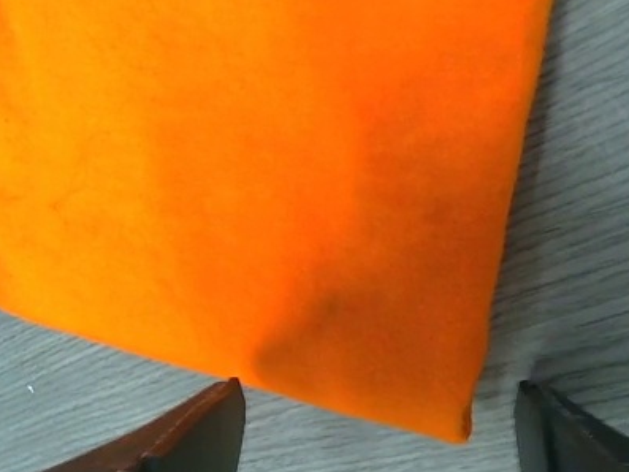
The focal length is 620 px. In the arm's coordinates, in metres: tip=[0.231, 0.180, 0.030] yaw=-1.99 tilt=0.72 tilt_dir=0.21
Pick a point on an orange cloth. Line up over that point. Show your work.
Orange cloth: at (225, 162)
Going straight down, the gripper lands at: (388, 397)
Gap right in the image ≈ -0.046 m
Gap up in the image ≈ 0.055 m
Image right, in the arm's axes = (cos(yaw), sin(yaw)) = (cos(-1.99), sin(-1.99)) = (-0.407, -0.913)
Image up, in the arm's axes = (-sin(yaw), cos(yaw)) = (0.913, -0.407)
Move = gap right × image right + gap up × image up = -0.046 × (-0.407, -0.913) + 0.055 × (0.913, -0.407) = (0.069, 0.020) m
Target = tip + move = (0.231, 0.180) + (0.069, 0.020) = (0.300, 0.200) m
Length of the move = √(0.069² + 0.020²) = 0.072 m
Lined up before the move (within 0.02 m)? 0.072 ≥ 0.02, so no
